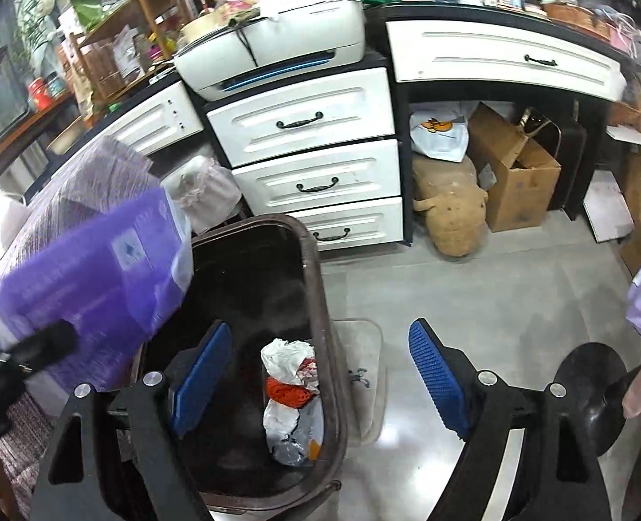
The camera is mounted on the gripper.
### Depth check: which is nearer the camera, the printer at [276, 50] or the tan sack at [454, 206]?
printer

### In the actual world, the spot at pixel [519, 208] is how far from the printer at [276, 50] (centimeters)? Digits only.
86.8

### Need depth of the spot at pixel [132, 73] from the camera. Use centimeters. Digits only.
58.9

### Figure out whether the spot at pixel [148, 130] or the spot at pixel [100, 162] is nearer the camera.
spot at pixel [100, 162]

